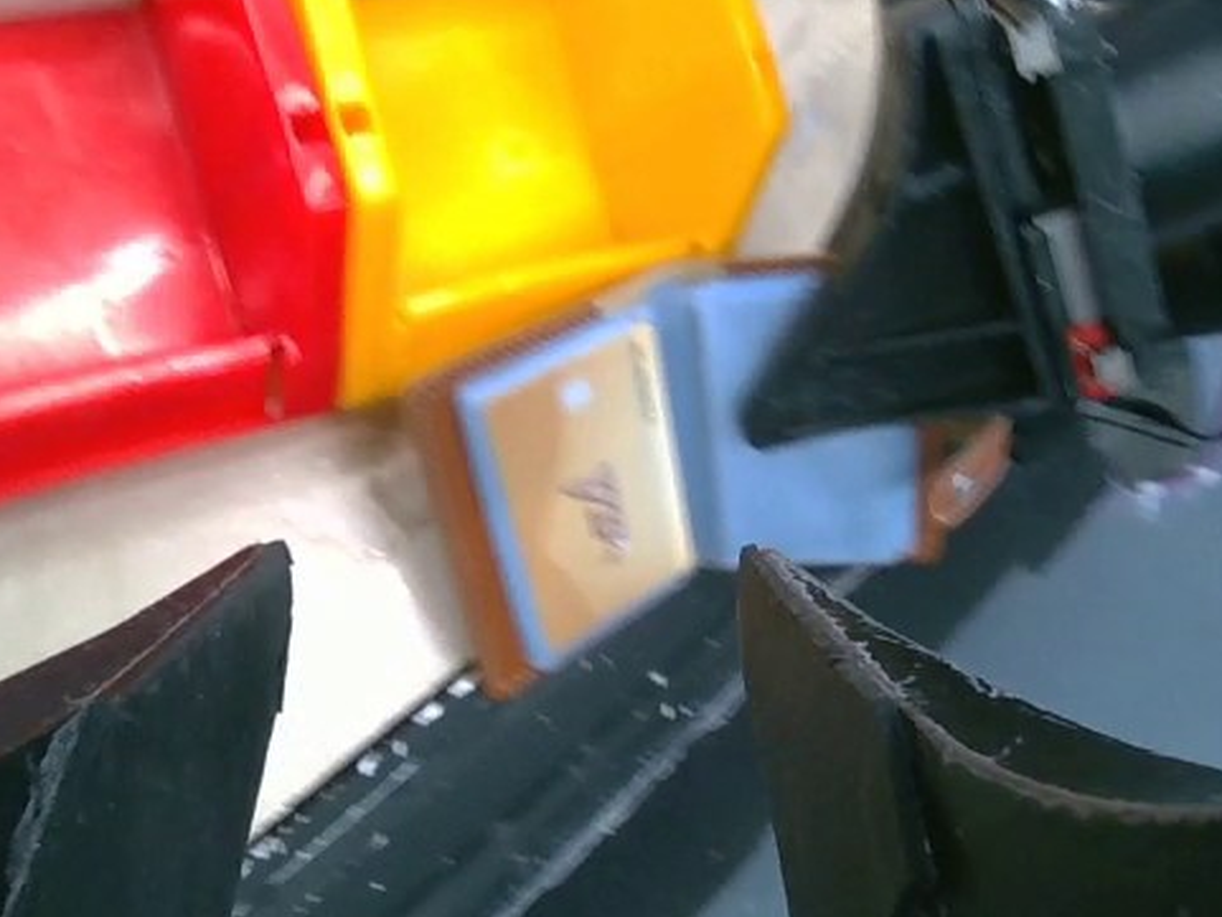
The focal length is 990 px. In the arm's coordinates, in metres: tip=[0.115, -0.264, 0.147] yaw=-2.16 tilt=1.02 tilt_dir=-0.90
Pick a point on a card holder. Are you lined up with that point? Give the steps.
Card holder: at (590, 466)
Going straight down, the gripper lands at: (308, 543)
Gap right in the picture ~ 0.064 m
Gap up in the picture ~ 0.021 m
Picture right, in the arm's axes = (cos(yaw), sin(yaw)) = (cos(-2.16), sin(-2.16)) = (-0.556, -0.831)
Picture up, in the arm's axes = (-sin(yaw), cos(yaw)) = (0.831, -0.556)
Move = gap right * picture right + gap up * picture up = 0.064 * (-0.556, -0.831) + 0.021 * (0.831, -0.556) = (-0.018, -0.065) m
New position = tip + move = (0.115, -0.264) + (-0.018, -0.065) = (0.097, -0.329) m
Distance to move = sqrt((-0.018)**2 + (-0.065)**2) = 0.067 m
Lined up (within 0.02 m)? 0.067 >= 0.02, so no
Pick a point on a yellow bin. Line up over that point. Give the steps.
Yellow bin: at (552, 135)
Going straight down, the gripper lands at: (308, 543)
Gap right in the picture ~ 0.070 m
Gap up in the picture ~ 0.125 m
Picture right, in the arm's axes = (cos(yaw), sin(yaw)) = (cos(-2.16), sin(-2.16)) = (-0.556, -0.831)
Picture up, in the arm's axes = (-sin(yaw), cos(yaw)) = (0.831, -0.556)
Move = gap right * picture right + gap up * picture up = 0.070 * (-0.556, -0.831) + 0.125 * (0.831, -0.556) = (0.065, -0.128) m
New position = tip + move = (0.115, -0.264) + (0.065, -0.128) = (0.180, -0.392) m
Distance to move = sqrt(0.065**2 + (-0.128)**2) = 0.144 m
Lined up already (within 0.02 m)? 0.144 >= 0.02, so no
